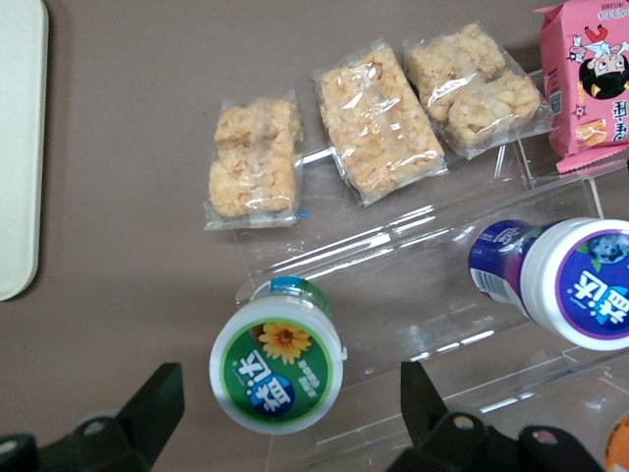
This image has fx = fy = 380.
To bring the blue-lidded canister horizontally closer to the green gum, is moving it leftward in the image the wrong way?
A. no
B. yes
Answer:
A
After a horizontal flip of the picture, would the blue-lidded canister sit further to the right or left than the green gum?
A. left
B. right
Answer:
A
